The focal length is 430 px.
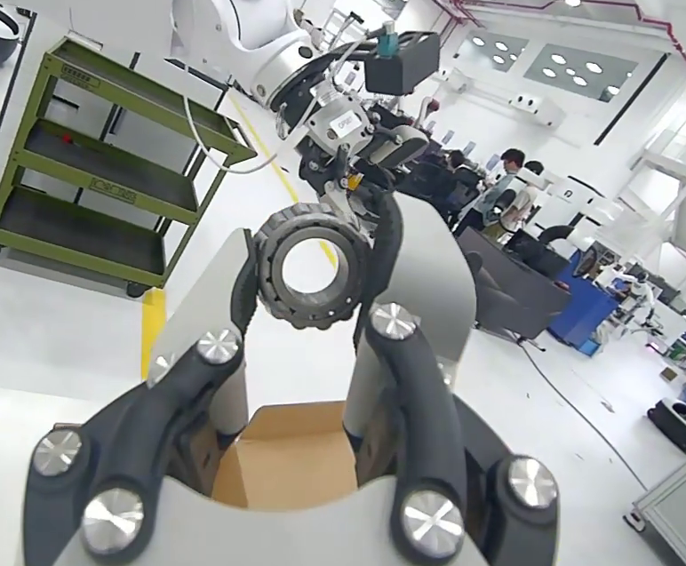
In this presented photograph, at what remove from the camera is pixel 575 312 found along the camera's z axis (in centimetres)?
395.5

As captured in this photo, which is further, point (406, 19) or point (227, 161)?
point (406, 19)

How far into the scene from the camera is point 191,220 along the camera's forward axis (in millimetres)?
1415

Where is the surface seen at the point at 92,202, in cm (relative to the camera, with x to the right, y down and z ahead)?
(-99.6, -31.3, 155.4)

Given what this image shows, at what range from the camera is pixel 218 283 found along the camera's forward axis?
105mm

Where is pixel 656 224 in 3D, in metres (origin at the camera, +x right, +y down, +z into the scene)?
(4.075, -0.759, 5.770)

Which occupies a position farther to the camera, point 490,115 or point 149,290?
point 490,115

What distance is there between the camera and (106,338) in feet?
4.425

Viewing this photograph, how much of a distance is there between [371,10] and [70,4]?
727.1cm

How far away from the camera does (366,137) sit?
406mm

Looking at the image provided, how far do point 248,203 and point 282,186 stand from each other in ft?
2.355

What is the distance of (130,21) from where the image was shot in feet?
1.044

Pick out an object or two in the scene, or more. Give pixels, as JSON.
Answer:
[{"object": "toothed bearing ring", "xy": [306, 313]}]

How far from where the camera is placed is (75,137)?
133.8 centimetres

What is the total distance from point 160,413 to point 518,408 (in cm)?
289.3

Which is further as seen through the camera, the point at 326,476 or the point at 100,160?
the point at 100,160

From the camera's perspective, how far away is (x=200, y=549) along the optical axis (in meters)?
0.058

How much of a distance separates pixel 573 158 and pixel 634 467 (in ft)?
15.438
